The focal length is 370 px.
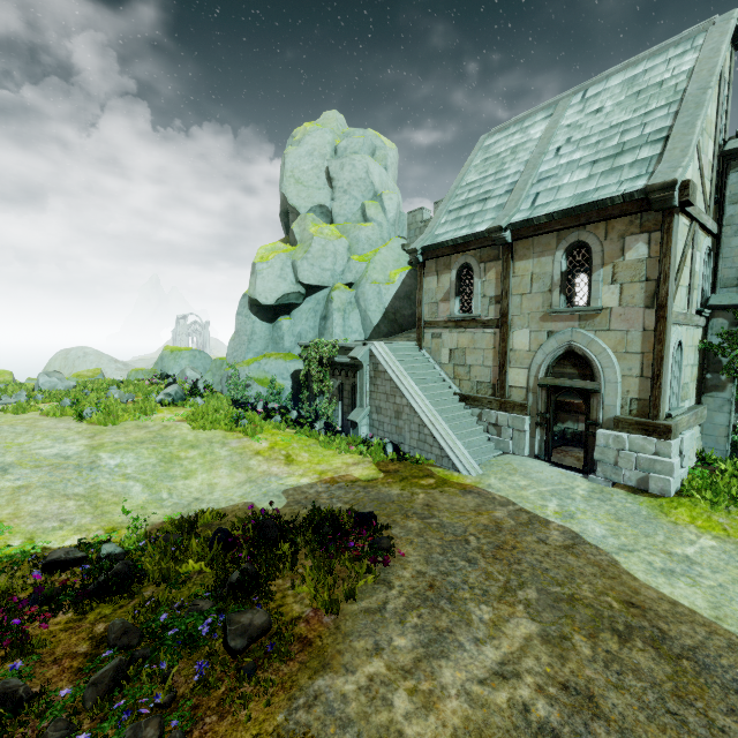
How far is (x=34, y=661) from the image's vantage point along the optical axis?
15.0 feet

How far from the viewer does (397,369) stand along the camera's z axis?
13406mm

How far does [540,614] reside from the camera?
212 inches

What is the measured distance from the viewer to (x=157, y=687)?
423 cm

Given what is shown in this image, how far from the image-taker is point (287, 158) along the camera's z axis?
24.3 metres

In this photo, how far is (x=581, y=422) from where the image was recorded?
12.6 metres

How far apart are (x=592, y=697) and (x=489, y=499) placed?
196 inches

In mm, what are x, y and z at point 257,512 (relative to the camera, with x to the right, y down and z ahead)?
(-2566, 3310, 8508)

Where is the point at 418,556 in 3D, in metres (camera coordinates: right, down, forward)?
(0.90, 3.45, 6.80)

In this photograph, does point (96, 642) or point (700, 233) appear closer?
point (96, 642)

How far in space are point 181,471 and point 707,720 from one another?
438 inches

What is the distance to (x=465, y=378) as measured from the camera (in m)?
13.9

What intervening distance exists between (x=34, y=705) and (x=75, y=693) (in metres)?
0.40

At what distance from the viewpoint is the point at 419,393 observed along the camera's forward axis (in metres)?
12.8

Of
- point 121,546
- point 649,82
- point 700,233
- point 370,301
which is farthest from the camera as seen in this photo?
point 370,301

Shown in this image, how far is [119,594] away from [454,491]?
729 centimetres

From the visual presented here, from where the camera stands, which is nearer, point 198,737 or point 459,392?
point 198,737

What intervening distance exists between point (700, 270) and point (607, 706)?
1186 cm

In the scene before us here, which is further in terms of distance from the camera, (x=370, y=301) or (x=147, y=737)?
(x=370, y=301)

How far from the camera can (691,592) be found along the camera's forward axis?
231 inches

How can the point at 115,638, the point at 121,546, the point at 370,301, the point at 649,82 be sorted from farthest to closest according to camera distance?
1. the point at 370,301
2. the point at 649,82
3. the point at 121,546
4. the point at 115,638

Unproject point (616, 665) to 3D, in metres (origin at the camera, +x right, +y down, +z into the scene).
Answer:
(3.10, 3.72, 4.63)

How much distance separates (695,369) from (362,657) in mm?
12809
